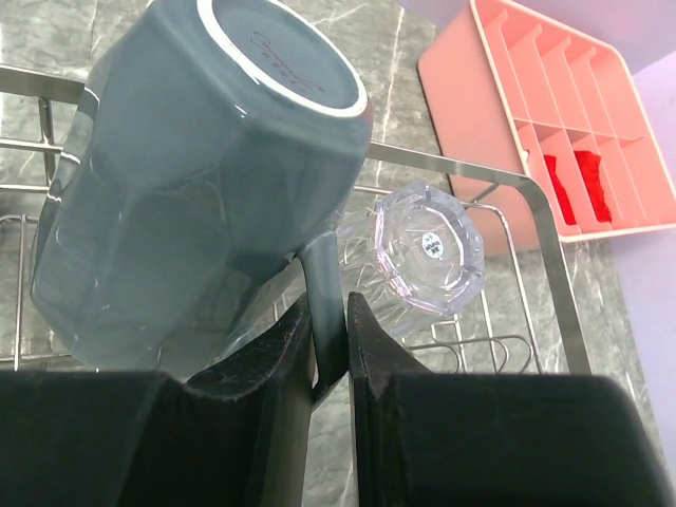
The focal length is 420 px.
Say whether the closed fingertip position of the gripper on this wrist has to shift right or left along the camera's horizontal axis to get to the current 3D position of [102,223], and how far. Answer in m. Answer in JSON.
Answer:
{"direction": "left", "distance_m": 0.057}

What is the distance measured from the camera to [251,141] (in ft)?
0.282

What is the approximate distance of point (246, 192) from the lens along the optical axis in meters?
0.094

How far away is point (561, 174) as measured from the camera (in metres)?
0.411

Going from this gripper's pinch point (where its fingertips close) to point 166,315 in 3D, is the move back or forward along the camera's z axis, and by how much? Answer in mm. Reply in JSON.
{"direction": "back", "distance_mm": 30}

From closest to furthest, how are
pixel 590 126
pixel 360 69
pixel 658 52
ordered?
pixel 360 69, pixel 590 126, pixel 658 52

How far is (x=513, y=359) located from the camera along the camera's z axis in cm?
38.2

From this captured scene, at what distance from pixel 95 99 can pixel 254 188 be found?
4.4 centimetres

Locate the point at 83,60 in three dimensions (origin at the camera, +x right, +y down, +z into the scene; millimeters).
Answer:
(-158, -115, 248)

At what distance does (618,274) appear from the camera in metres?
0.562

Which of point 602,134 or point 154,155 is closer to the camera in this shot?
point 154,155

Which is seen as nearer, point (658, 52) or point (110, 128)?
point (110, 128)

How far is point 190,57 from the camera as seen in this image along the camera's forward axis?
0.083m

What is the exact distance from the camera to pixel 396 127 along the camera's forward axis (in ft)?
1.253

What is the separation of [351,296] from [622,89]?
0.551 meters

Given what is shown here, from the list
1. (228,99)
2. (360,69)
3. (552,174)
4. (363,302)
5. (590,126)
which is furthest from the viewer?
(590,126)

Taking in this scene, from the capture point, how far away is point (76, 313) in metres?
0.127

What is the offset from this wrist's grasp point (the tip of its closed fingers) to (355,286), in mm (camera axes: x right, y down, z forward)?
(10, -2, 47)

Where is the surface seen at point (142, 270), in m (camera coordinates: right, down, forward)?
(-0.054, 0.005, 0.109)

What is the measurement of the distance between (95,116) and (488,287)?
1.169ft

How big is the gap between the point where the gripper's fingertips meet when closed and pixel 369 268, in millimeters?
43

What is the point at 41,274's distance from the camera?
0.125 metres

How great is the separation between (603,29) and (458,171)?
0.417 metres

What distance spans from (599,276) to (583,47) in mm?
273

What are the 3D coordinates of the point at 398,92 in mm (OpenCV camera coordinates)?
(50, -152, 397)

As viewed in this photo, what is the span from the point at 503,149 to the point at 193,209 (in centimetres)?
30.0
